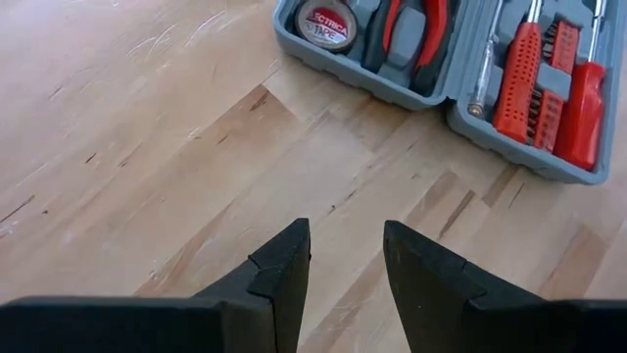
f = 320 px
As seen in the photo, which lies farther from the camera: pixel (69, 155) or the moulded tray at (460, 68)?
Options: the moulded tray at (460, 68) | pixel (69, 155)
the moulded tray at (460, 68)
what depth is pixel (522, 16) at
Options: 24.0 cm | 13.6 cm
24.0 cm
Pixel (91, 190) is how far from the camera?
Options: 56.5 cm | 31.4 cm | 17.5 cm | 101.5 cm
17.5 cm
